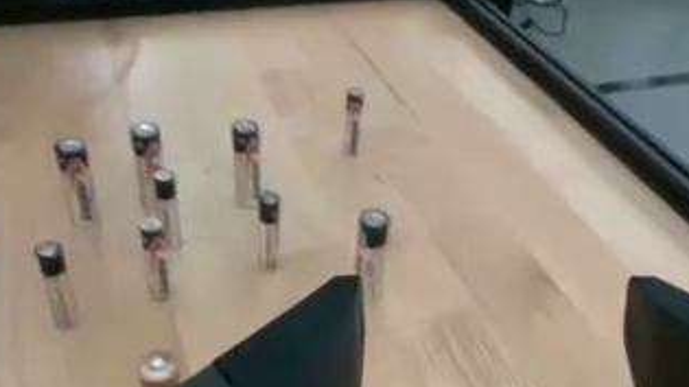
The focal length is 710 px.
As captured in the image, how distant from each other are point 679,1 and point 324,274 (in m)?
2.719

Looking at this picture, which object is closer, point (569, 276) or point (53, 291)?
point (53, 291)

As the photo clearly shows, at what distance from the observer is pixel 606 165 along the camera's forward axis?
432 mm

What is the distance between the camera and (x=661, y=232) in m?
0.382

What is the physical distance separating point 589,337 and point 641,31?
2326 mm

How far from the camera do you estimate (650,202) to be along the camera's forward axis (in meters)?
0.403

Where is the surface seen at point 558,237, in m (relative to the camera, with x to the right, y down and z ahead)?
(0.117, 0.024, 0.375)

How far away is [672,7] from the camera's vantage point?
253.0 centimetres

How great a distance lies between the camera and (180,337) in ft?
1.030

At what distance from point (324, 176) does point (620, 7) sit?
7.956ft

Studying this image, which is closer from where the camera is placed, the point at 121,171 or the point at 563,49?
the point at 121,171

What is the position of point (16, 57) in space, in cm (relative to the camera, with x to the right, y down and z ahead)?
(-21.6, -9.1, 49.6)

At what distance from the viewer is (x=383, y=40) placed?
55.0 centimetres

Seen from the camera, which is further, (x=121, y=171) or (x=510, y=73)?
(x=510, y=73)

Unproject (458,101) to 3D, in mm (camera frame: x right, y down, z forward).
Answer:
(80, -64, 484)

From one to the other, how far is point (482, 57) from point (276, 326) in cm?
48.0

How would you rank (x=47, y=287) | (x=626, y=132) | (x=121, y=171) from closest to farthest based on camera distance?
(x=47, y=287), (x=121, y=171), (x=626, y=132)

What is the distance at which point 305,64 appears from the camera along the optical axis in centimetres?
51.1

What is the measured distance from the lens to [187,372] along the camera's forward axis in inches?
11.80

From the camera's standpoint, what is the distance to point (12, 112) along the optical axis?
446 millimetres

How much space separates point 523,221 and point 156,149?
0.640 ft

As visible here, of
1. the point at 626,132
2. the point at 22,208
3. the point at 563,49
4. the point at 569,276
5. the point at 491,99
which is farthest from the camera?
the point at 563,49
